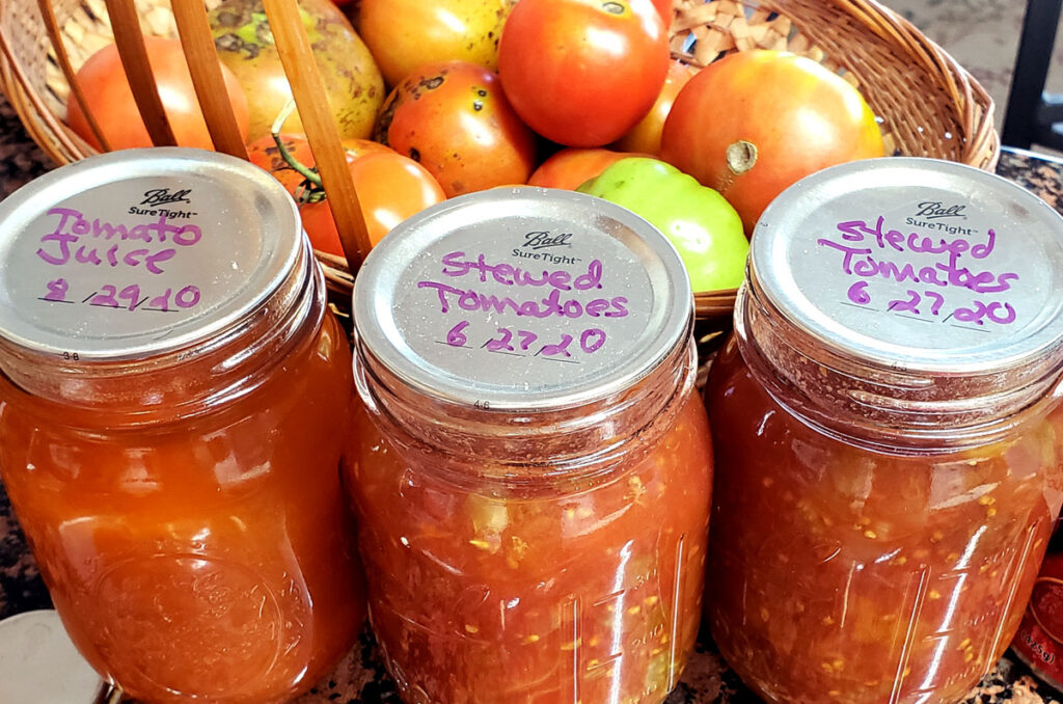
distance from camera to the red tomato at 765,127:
16 in
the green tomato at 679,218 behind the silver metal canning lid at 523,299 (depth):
4 in
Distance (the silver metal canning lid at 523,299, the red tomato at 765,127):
5 in
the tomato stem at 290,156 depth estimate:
16 in
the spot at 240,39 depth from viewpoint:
19 in
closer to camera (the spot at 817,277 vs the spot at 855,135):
the spot at 817,277
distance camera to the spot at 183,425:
12 in
